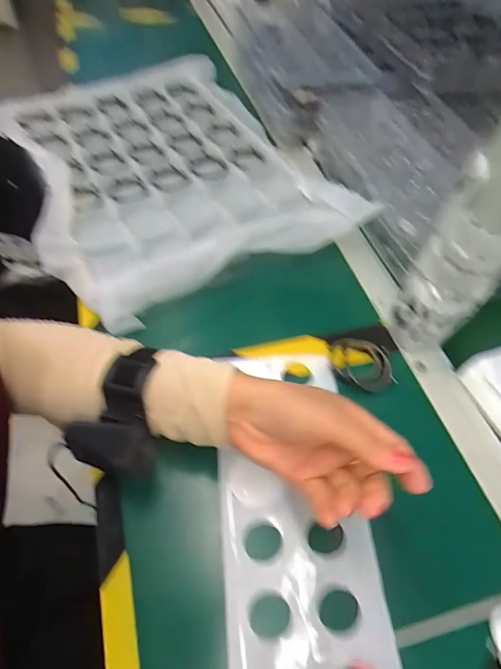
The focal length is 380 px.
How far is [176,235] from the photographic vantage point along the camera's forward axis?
439 millimetres

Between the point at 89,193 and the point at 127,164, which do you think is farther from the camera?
the point at 127,164

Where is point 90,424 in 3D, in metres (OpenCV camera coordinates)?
(-0.115, 0.066, 0.261)

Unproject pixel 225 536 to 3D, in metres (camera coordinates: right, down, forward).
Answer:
(-0.019, 0.150, 0.260)

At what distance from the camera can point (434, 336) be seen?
355 mm

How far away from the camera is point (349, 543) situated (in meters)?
0.26

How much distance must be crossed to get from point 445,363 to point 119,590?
1.119 ft

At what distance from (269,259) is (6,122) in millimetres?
435

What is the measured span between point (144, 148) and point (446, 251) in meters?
0.43

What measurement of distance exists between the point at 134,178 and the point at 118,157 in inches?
2.40

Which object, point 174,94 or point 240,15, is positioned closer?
point 174,94

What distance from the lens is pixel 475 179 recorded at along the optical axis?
274mm

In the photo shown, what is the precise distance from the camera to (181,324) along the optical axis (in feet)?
1.31

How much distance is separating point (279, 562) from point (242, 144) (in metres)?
0.54

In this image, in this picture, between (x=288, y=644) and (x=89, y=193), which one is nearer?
(x=288, y=644)

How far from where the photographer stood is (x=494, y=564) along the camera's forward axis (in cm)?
27.1

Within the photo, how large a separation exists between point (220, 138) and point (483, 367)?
467 mm

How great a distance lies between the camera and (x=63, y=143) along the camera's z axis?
53.9cm

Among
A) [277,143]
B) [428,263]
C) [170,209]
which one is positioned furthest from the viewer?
[277,143]

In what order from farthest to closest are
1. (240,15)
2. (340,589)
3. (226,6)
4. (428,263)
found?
1. (226,6)
2. (240,15)
3. (428,263)
4. (340,589)

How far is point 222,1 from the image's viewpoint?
34.24 inches

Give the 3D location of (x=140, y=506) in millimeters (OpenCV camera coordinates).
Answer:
(-94, 147, 300)

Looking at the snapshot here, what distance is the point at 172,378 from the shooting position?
0.26 m
